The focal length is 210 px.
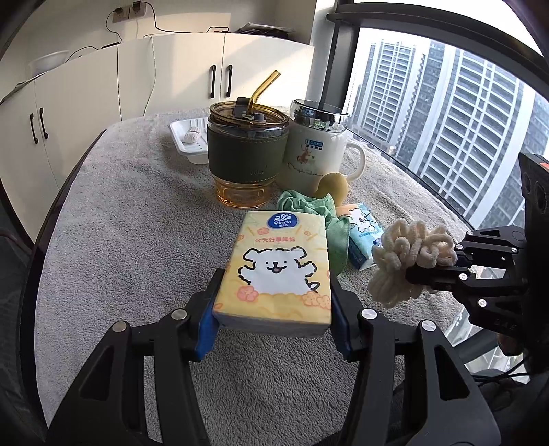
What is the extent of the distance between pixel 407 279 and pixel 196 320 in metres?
0.144

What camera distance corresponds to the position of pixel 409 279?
0.425 ft

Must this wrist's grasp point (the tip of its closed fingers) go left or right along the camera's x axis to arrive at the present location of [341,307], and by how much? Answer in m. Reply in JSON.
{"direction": "right", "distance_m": 0.030}

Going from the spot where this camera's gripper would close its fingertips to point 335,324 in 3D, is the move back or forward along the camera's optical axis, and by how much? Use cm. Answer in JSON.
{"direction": "back", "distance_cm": 5.0}

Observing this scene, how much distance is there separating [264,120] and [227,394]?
0.235 meters

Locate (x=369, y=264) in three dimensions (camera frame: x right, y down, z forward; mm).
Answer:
(98, 46, 196)

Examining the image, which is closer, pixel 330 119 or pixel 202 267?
pixel 202 267

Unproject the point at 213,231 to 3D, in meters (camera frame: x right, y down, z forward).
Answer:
(-0.062, 0.012, 0.219)

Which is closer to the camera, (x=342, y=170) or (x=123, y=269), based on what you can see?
(x=123, y=269)

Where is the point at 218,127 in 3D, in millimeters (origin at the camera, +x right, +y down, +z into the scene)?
(-52, -87, 182)

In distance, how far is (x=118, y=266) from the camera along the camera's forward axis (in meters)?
0.164

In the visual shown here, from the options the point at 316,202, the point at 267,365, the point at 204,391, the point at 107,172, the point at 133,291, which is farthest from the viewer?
the point at 107,172

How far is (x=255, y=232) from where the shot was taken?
0.394 ft

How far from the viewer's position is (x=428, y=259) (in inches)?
4.62

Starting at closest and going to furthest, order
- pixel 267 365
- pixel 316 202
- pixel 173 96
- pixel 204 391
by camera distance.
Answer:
pixel 204 391
pixel 267 365
pixel 316 202
pixel 173 96

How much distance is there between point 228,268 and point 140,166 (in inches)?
11.69

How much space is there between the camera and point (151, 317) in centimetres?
13.7

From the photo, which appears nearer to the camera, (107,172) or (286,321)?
(286,321)

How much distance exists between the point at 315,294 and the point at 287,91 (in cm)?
89.4

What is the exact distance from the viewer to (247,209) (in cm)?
24.9

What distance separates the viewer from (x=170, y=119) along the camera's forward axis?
49.9 centimetres

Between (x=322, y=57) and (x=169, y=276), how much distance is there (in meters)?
0.976

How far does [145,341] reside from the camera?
0.061 m

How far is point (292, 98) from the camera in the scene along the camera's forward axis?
0.810m

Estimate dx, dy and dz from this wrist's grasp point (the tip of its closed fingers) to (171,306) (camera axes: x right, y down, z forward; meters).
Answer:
(-0.083, 0.037, 0.018)

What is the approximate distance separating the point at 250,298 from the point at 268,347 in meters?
0.080

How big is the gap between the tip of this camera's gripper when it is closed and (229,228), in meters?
0.107
